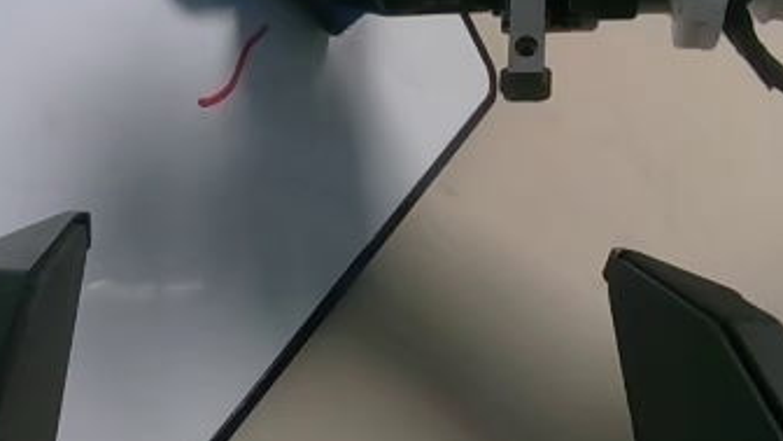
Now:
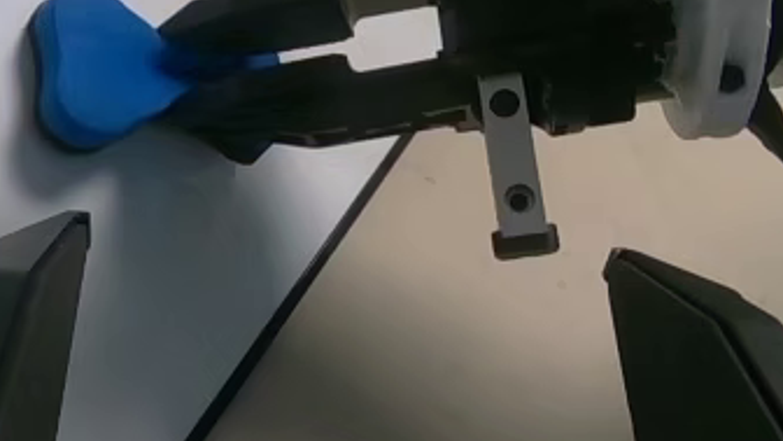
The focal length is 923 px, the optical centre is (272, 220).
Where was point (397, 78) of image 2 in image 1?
moved
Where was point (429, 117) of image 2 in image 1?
moved
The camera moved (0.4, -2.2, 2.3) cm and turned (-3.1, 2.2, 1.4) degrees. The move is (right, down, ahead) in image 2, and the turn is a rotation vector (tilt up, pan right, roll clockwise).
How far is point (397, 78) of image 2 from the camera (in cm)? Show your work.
Match in image 1: it moved, so can't triangulate
Depth ≈ 23.1 cm
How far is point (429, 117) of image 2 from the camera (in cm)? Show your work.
Match in image 1: it moved, so can't triangulate
Depth ≈ 23.1 cm
